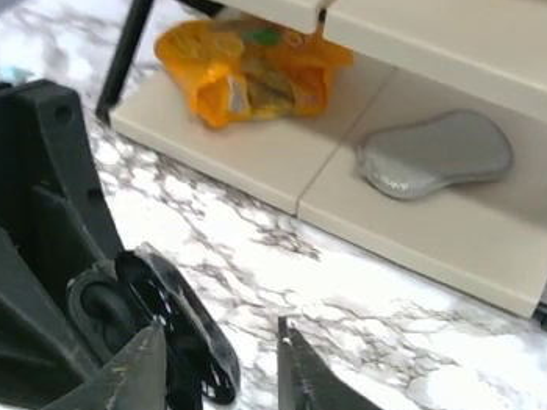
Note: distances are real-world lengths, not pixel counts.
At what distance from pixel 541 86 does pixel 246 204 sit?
31.1 centimetres

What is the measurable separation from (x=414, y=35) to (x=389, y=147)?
21.1 cm

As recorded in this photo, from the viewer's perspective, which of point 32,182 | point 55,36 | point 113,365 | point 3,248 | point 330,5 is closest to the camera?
point 113,365

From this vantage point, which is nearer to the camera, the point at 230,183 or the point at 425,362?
the point at 425,362

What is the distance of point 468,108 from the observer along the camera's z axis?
0.672 m

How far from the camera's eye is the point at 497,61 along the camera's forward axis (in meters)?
0.402

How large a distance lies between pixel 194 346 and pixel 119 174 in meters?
0.464

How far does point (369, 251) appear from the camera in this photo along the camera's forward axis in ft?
1.927

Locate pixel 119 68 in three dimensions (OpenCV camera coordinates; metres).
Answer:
(-0.166, -0.146, 0.670)

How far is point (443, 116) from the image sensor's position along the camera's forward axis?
2.130 ft

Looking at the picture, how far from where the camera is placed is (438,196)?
59.7cm

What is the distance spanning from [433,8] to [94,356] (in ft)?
1.133

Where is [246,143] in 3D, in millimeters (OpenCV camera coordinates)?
(-29, -62, 637)

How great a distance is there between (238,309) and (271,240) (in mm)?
82

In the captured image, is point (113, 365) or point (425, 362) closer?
point (113, 365)

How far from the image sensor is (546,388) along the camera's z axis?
1.659 ft

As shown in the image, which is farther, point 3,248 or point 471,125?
point 471,125

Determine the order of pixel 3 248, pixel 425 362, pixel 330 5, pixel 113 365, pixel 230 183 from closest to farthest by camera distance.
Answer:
pixel 113 365 < pixel 3 248 < pixel 330 5 < pixel 425 362 < pixel 230 183

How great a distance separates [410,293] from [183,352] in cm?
38.6

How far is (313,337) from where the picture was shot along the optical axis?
1.738 ft

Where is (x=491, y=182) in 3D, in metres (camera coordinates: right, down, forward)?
(0.212, -0.021, 0.611)

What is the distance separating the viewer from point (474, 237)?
56.6 centimetres

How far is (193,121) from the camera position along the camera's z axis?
654mm
